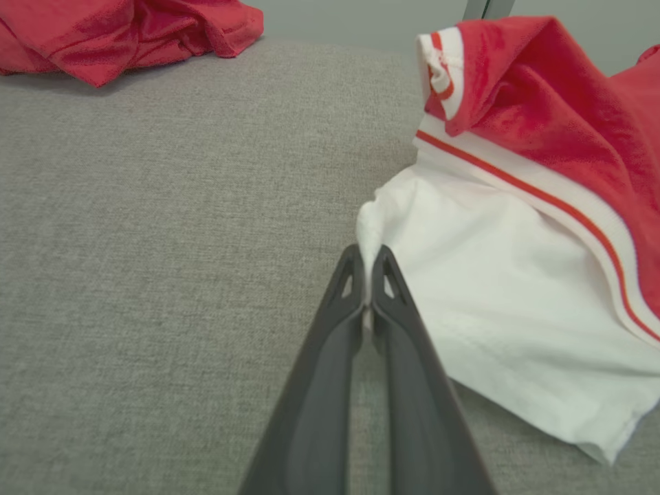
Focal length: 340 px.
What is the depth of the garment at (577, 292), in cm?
12.3
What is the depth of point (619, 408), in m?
0.112
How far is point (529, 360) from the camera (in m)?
0.113
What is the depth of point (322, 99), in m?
0.227
